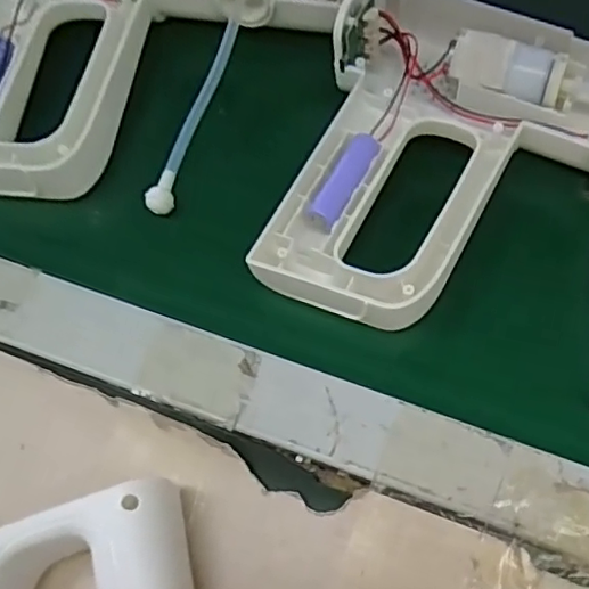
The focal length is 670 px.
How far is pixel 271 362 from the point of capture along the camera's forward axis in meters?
0.324

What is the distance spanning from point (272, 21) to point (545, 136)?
0.164 metres

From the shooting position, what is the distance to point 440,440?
0.295 metres

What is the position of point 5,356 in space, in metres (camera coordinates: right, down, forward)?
(-0.135, 0.032, 0.334)

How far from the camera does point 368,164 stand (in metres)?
0.343

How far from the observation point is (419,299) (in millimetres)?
313

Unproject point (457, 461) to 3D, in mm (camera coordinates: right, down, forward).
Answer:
(75, 77, 290)

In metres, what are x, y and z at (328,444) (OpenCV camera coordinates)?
(0.016, 0.071, 0.304)

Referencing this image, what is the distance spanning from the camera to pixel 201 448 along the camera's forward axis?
0.311 metres

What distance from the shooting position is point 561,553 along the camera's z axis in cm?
26.0

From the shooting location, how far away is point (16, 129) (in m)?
0.388

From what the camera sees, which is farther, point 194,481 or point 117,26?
point 117,26

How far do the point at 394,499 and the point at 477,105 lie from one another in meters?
0.207

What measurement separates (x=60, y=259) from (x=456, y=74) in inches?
9.32

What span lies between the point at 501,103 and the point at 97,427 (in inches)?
10.05

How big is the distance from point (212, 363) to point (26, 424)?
9.1 cm

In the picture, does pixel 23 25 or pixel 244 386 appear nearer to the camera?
pixel 244 386

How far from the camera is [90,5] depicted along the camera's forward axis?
40.5cm

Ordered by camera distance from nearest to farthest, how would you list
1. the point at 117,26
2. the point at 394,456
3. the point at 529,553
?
the point at 529,553 < the point at 394,456 < the point at 117,26

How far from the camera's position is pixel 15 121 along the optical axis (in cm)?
38.9

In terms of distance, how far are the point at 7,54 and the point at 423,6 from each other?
8.75 inches

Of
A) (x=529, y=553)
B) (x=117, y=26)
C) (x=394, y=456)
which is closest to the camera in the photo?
(x=529, y=553)
